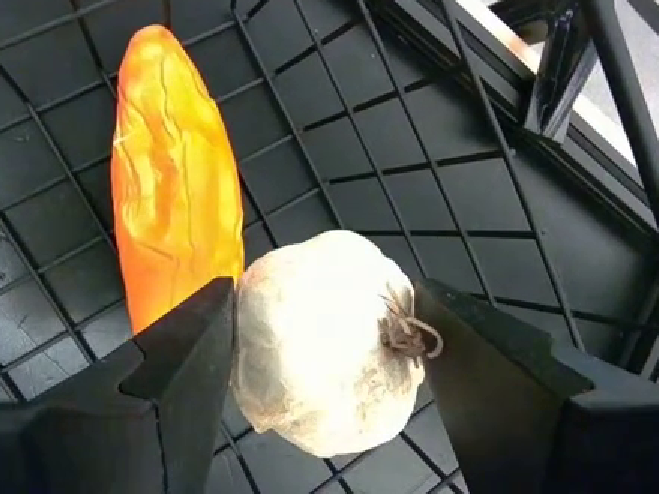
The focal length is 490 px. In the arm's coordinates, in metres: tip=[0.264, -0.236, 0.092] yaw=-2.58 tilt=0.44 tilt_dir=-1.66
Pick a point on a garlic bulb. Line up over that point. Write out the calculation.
Garlic bulb: at (327, 340)
Where the gripper would land: (337, 305)
Error right in the image ≈ -0.006 m
Error up in the image ≈ -0.004 m
Image right, in the arm's axes = (cos(yaw), sin(yaw)) = (cos(-2.58), sin(-2.58)) = (-0.846, -0.533)
Image up, in the arm's axes = (-sin(yaw), cos(yaw)) = (0.533, -0.846)
Move = error right × image right + error up × image up = -0.006 × (-0.846, -0.533) + (-0.004) × (0.533, -0.846) = (0.003, 0.007) m
Goal = tip + move = (0.264, -0.236) + (0.003, 0.007) = (0.267, -0.229) m
Length of the move = √(0.003² + 0.007²) = 0.008 m
Lined up already (within 0.02 m)? 0.008 < 0.02, so yes
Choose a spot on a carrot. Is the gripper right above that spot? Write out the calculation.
Carrot: at (170, 167)
Where the gripper would land: (337, 305)
Error right in the image ≈ -0.034 m
Error up in the image ≈ 0.036 m
Image right, in the arm's axes = (cos(yaw), sin(yaw)) = (cos(-2.58), sin(-2.58)) = (-0.846, -0.533)
Image up, in the arm's axes = (-sin(yaw), cos(yaw)) = (0.533, -0.846)
Move = error right × image right + error up × image up = -0.034 × (-0.846, -0.533) + 0.036 × (0.533, -0.846) = (0.048, -0.012) m
Goal = tip + move = (0.264, -0.236) + (0.048, -0.012) = (0.312, -0.248) m
Length of the move = √(0.048² + (-0.012)²) = 0.049 m
Lined up (within 0.02 m)? 0.049 ≥ 0.02, so no
